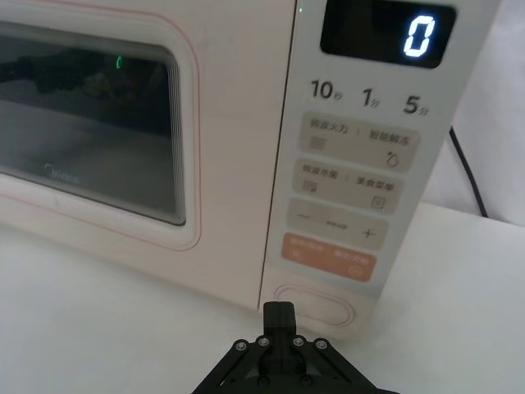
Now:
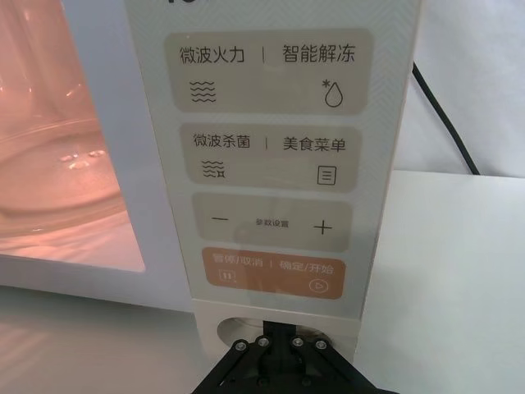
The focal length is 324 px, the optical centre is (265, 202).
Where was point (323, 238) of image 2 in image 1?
[366, 240]
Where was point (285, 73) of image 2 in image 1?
[368, 143]
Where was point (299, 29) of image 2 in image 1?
[381, 124]
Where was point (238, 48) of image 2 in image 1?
[345, 125]
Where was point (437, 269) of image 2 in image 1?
[436, 286]
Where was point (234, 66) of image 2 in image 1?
[340, 133]
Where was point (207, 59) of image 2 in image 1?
[325, 127]
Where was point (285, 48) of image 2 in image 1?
[371, 131]
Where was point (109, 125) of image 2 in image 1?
[252, 149]
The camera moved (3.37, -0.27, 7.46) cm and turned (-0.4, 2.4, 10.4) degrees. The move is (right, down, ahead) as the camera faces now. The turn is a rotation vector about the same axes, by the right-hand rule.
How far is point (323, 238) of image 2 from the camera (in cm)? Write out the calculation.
In image 1: (366, 240)
Lens distortion: small
Corrected for the turn = (366, 240) rotated by (0.4, -2.4, -10.4) degrees = (356, 220)
Shift in x = 356 - 323 = 33 px
Pixels from centre = 356 - 265 = 91 px
Depth = (focal length * move right - pixels from centre * move ahead) / shift = (324 * 3.37 - 91 * 7.46) / 33 = (1091.88 - 678.86) / 33 = 413.02 / 33 = 12.5 cm
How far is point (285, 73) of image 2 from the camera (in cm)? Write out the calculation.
In image 1: (368, 143)
Lens distortion: small
Corrected for the turn = (368, 143) rotated by (0.4, -2.4, -10.4) degrees = (341, 125)
Shift in x = 341 - 285 = 56 px
Pixels from centre = 341 - 265 = 76 px
Depth = (focal length * move right - pixels from centre * move ahead) / shift = (324 * 3.37 - 76 * 7.46) / 56 = (1091.88 - 566.96) / 56 = 524.92 / 56 = 9.4 cm
